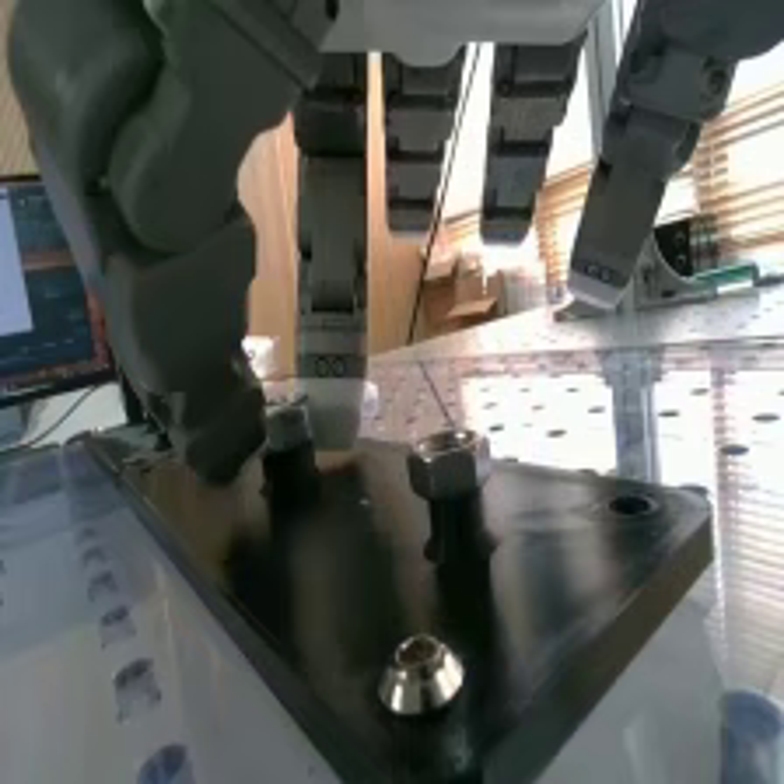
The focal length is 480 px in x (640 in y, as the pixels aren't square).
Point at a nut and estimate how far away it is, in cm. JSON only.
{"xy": [446, 463], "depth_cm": 7.7}
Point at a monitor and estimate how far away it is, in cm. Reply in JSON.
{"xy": [54, 337], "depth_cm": 89.8}
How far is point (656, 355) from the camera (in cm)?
24.1
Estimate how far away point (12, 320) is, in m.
0.870
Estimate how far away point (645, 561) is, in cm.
7.0
